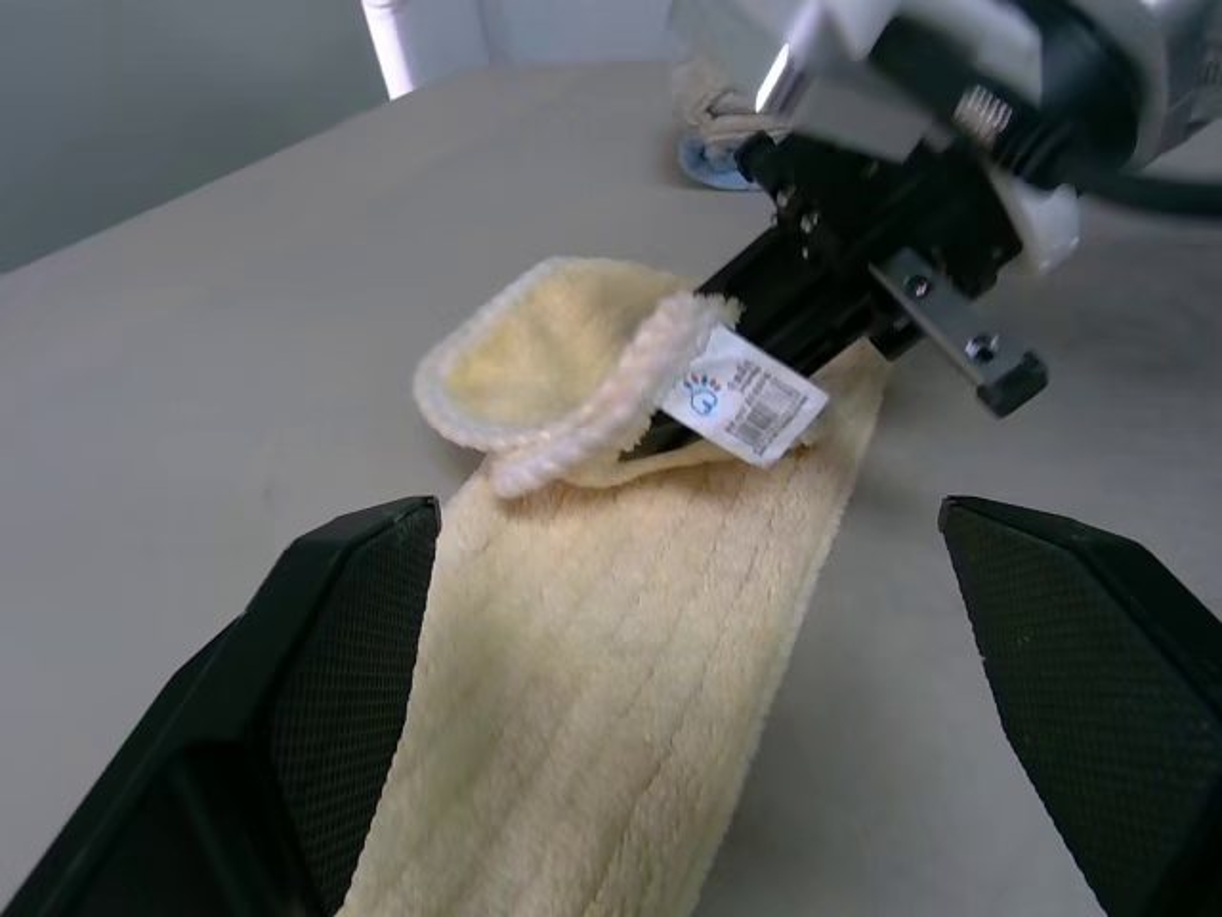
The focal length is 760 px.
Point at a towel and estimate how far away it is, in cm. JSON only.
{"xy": [613, 619], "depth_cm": 19.6}
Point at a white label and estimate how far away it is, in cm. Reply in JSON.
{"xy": [739, 396], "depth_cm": 19.2}
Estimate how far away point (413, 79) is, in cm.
87.0
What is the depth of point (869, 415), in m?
0.25
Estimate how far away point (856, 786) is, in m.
0.16
